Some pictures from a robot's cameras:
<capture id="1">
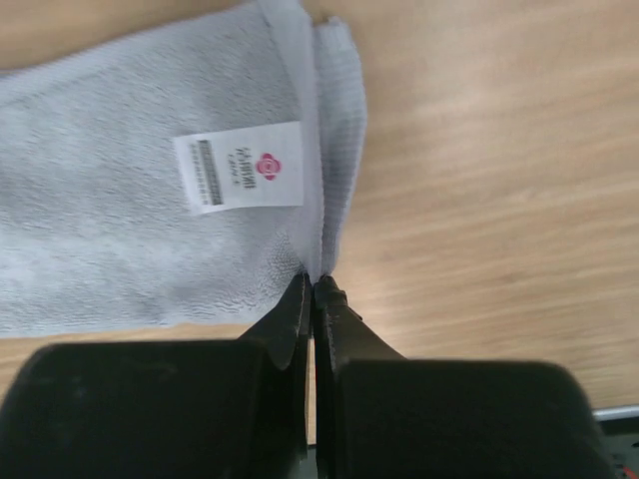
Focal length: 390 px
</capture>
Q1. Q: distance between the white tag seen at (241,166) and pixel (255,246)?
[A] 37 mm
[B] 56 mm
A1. [A]

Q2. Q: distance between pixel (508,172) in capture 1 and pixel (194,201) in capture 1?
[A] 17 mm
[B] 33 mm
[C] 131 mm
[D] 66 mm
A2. [C]

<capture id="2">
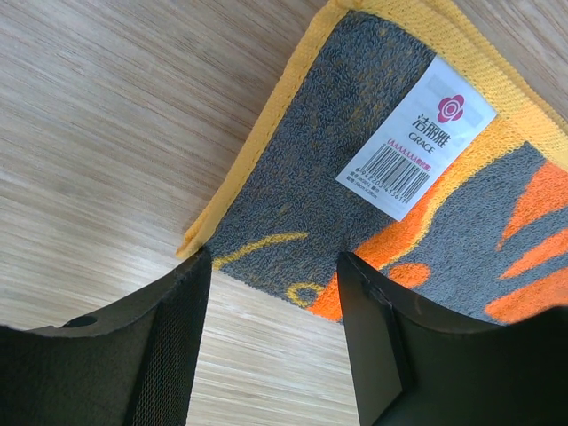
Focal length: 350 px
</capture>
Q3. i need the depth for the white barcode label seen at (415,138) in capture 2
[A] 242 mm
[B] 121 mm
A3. [B]

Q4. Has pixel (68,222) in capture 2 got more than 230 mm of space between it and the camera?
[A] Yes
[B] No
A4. [B]

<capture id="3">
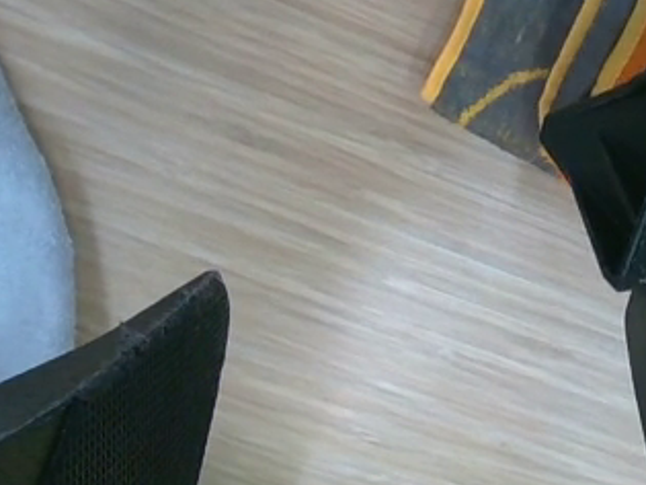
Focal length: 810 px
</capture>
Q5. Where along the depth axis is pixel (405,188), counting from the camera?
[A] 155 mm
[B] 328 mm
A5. [B]

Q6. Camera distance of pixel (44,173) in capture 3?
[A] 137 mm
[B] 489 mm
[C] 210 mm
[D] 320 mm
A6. [D]

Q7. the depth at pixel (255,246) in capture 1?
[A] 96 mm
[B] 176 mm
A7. [B]

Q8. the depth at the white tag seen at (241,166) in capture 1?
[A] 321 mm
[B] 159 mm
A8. [B]

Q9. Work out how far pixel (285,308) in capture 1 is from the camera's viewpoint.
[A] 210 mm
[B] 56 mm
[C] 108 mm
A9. [C]

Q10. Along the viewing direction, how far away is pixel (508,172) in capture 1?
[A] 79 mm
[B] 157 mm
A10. [B]

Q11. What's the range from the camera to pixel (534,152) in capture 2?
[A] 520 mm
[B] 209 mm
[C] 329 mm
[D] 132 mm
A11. [D]

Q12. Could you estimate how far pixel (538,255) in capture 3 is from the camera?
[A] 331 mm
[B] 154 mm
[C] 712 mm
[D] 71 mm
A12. [A]

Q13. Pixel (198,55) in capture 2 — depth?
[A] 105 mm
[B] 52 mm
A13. [A]

